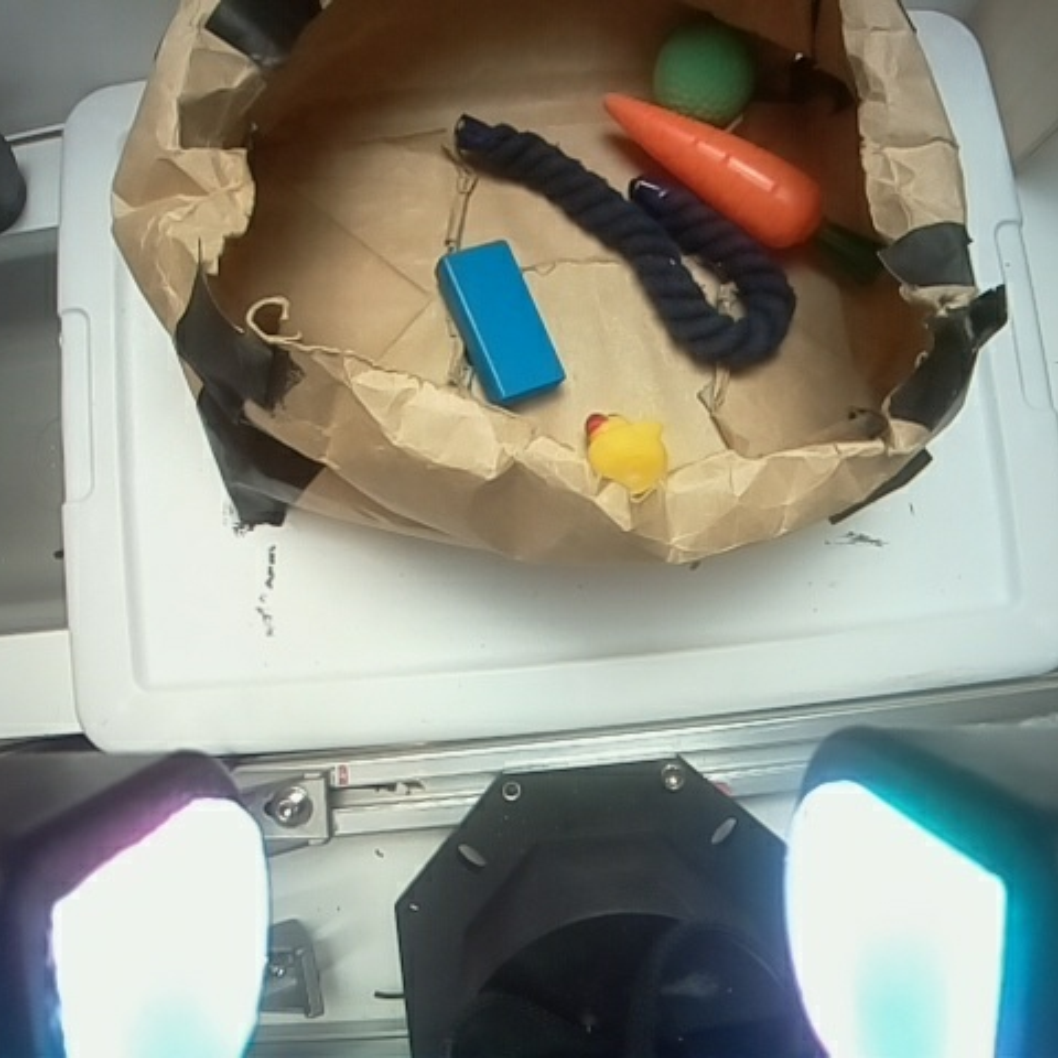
**Question:** Zoomed in at the top of this image and scrolling down, which of the white lid or the duck comes into view first?
(a) the white lid
(b) the duck
**Answer:** (b) the duck

**Question:** A scan reads the image's pixels row by row starting from the top. Which does it reach first, the white lid or the duck?
(a) the duck
(b) the white lid
**Answer:** (a) the duck

